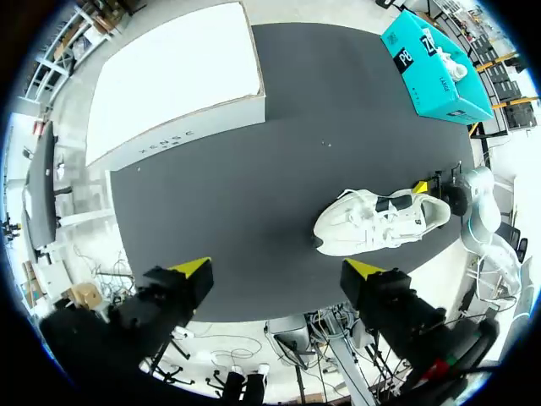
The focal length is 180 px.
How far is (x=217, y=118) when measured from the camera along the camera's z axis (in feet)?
0.811

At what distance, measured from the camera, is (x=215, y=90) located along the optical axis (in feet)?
0.665

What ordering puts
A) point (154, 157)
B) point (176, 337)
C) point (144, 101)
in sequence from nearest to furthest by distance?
point (144, 101) < point (154, 157) < point (176, 337)

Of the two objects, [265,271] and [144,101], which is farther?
[265,271]

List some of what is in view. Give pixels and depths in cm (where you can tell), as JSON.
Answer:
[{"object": "shoe", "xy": [380, 222], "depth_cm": 24.9}, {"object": "teal shoebox", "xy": [435, 63]}, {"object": "white box", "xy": [169, 76], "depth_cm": 19.7}]

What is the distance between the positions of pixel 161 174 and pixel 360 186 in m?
0.399

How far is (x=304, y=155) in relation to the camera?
31.6 centimetres

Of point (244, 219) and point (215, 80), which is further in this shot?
point (244, 219)

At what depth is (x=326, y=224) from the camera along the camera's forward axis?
276mm

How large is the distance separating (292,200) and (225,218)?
0.126 metres

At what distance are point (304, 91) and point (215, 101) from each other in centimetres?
19.3

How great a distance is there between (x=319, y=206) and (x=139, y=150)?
35.5cm

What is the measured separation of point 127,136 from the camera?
199 mm

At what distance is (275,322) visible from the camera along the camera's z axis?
896mm

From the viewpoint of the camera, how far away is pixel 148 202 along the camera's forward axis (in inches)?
12.16

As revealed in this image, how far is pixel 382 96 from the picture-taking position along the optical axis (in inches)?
12.32

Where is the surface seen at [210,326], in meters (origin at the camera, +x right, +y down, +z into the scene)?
(-0.537, 1.058, 1.136)

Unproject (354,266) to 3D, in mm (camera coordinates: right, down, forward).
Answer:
(44, 37, 86)
